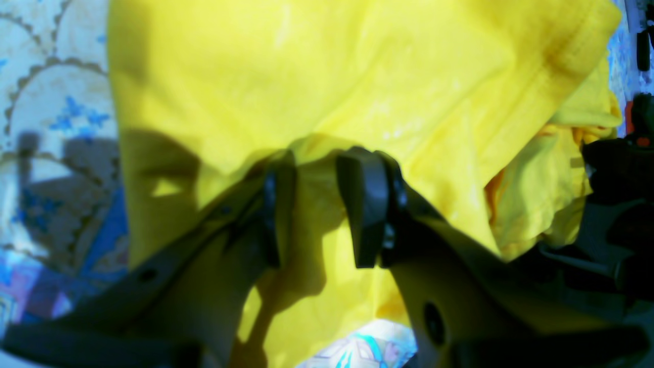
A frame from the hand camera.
In the real scene, pixel (108,16) and pixel (201,236) are separated by 7.3cm, point to point.
The depth of pixel (408,80) is 13.7cm.
Between pixel (75,20) and pixel (403,104), the one lying at greater depth is pixel (403,104).
